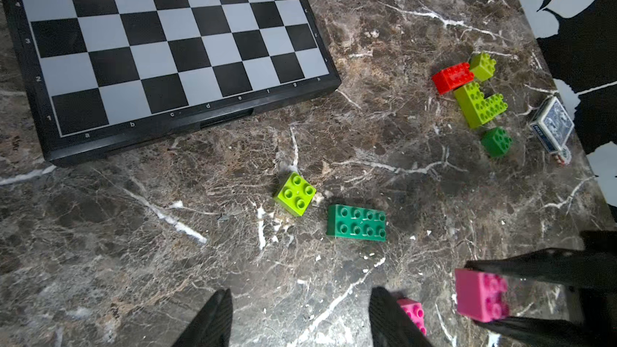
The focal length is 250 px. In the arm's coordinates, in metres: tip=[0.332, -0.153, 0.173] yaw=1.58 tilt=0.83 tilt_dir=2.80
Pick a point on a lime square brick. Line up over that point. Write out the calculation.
Lime square brick: at (294, 197)
Going straight down, the gripper lands at: (239, 263)
Gap right in the picture ≈ 0.048 m
Gap up in the picture ≈ 0.059 m
Picture right, in the arm's axes = (cos(yaw), sin(yaw)) = (cos(1.58), sin(1.58)) = (-0.009, 1.000)
Picture up, in the arm's axes = (-sin(yaw), cos(yaw)) = (-1.000, -0.009)
Move = gap right × picture right + gap up × picture up = 0.048 × (-0.009, 1.000) + 0.059 × (-1.000, -0.009) = (-0.059, 0.047) m
Target = tip + move = (0.332, -0.153) + (-0.059, 0.047) = (0.273, -0.106) m
Distance to move = √((-0.059)² + 0.047²) = 0.075 m
Lined up to begin with (within 0.02 m)? 0.075 ≥ 0.02, so no
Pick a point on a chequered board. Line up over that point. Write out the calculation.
Chequered board: at (145, 48)
Going straight down, the gripper lands at: (239, 263)
Gap right in the picture ≈ -0.100 m
Gap up in the picture ≈ 0.176 m
Picture right, in the arm's axes = (cos(yaw), sin(yaw)) = (cos(1.58), sin(1.58)) = (-0.009, 1.000)
Picture up, in the arm's axes = (-sin(yaw), cos(yaw)) = (-1.000, -0.009)
Move = gap right × picture right + gap up × picture up = -0.100 × (-0.009, 1.000) + 0.176 × (-1.000, -0.009) = (-0.175, -0.102) m
Target = tip + move = (0.332, -0.153) + (-0.175, -0.102) = (0.157, -0.255) m
Distance to move = √((-0.175)² + (-0.102)²) = 0.203 m
Lined up to begin with (within 0.02 m)? 0.203 ≥ 0.02, so no
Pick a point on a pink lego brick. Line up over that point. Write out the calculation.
Pink lego brick: at (482, 287)
Going straight down, the gripper lands at: (239, 263)
Gap right in the picture ≈ 0.161 m
Gap up in the picture ≈ -0.012 m
Picture right, in the arm's axes = (cos(yaw), sin(yaw)) = (cos(1.58), sin(1.58)) = (-0.009, 1.000)
Picture up, in the arm's axes = (-sin(yaw), cos(yaw)) = (-1.000, -0.009)
Move = gap right × picture right + gap up × picture up = 0.161 × (-0.009, 1.000) + (-0.012) × (-1.000, -0.009) = (0.011, 0.161) m
Target = tip + move = (0.332, -0.153) + (0.011, 0.161) = (0.343, 0.008) m
Distance to move = √(0.011² + 0.161²) = 0.161 m
Lined up to begin with (within 0.02 m)? 0.161 ≥ 0.02, so no
